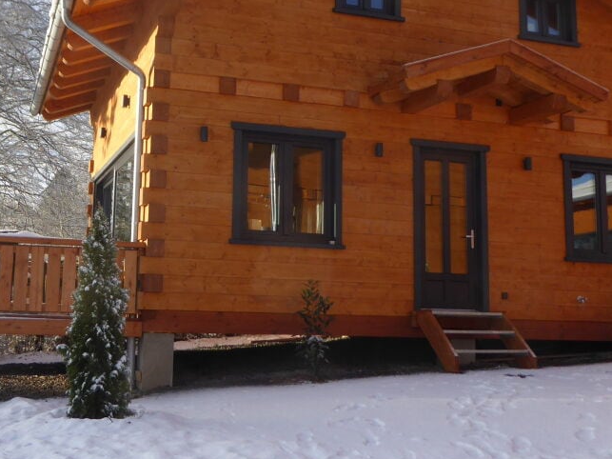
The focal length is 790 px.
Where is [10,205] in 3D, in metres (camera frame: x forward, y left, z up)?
(15.53, 5.98, 0.49)

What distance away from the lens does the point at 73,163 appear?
55.1 feet

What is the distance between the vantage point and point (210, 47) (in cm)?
864

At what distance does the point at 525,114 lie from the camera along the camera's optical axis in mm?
10031

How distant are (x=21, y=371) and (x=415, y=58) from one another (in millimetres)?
6007

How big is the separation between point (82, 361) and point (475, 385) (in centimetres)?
378

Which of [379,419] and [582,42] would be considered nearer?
[379,419]

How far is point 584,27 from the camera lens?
10.8 m

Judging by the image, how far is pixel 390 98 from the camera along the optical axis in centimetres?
925

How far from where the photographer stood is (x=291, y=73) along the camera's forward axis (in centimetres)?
902

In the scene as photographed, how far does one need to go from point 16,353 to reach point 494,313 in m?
6.83

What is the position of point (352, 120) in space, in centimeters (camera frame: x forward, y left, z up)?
(929, -53, 127)

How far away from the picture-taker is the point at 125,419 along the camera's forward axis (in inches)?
242

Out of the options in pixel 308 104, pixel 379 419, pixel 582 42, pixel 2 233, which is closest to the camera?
pixel 379 419

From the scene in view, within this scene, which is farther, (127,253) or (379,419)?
(127,253)

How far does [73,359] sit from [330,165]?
160 inches

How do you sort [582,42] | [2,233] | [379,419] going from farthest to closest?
1. [582,42]
2. [2,233]
3. [379,419]

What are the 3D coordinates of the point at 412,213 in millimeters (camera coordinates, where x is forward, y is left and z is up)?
(9533, -1237, 192)

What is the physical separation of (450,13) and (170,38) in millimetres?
3717

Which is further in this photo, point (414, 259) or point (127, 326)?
point (414, 259)

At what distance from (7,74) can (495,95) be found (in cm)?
1018

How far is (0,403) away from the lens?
7090 mm

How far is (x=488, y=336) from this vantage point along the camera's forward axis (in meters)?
9.64
